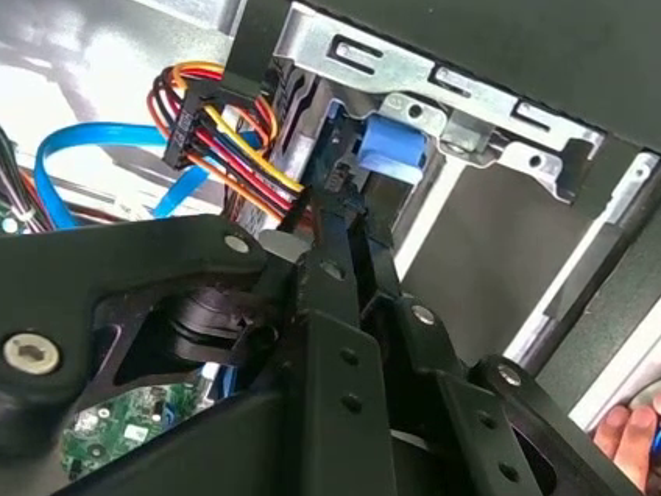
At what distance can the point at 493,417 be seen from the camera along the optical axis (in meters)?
0.10

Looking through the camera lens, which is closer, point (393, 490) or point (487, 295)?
point (393, 490)

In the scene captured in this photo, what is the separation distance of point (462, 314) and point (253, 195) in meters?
0.13

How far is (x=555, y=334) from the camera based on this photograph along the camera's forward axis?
180mm

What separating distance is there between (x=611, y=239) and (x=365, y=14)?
0.295 feet

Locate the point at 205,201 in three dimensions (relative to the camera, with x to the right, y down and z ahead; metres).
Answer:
(-0.067, -0.024, 0.327)

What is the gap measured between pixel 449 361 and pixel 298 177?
79 mm

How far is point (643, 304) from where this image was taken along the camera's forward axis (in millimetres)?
174

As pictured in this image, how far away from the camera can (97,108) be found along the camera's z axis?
0.30m

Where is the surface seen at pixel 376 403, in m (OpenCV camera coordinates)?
(0.006, 0.021, 0.084)

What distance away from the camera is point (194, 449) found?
0.233 feet

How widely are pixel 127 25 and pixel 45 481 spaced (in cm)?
26.6

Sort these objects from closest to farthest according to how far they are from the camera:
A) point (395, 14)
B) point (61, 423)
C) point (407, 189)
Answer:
1. point (61, 423)
2. point (395, 14)
3. point (407, 189)

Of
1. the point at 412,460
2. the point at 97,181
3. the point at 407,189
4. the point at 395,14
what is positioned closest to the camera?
the point at 412,460

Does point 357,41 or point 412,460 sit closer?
point 412,460

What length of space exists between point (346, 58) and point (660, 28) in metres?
0.07

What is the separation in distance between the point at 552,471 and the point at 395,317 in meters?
0.04

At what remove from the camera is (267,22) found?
0.13 metres

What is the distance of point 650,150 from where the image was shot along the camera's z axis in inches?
6.11

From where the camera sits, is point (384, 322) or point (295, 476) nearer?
point (295, 476)

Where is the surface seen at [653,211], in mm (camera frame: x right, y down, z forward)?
(82, -9, 162)

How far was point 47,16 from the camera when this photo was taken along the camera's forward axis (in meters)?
0.28

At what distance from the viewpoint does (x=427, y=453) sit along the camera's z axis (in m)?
0.09
